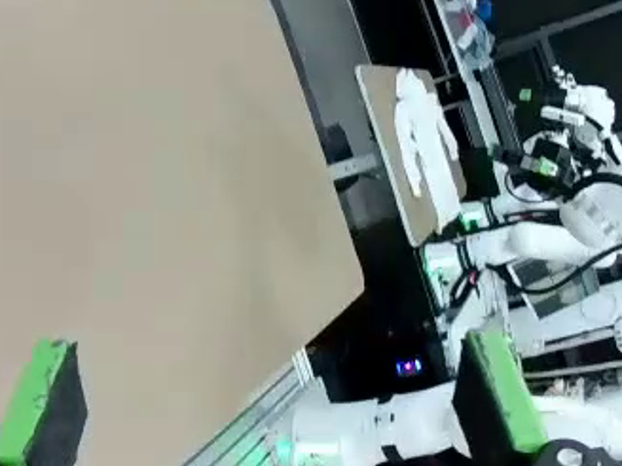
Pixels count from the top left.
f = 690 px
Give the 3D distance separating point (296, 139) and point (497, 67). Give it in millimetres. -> About 3425 millimetres
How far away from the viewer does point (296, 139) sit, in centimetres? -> About 119.1 centimetres
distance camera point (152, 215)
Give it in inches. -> About 30.2 inches
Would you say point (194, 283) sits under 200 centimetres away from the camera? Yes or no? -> Yes
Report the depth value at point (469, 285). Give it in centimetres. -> About 233.4 centimetres
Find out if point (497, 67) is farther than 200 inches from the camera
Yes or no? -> No
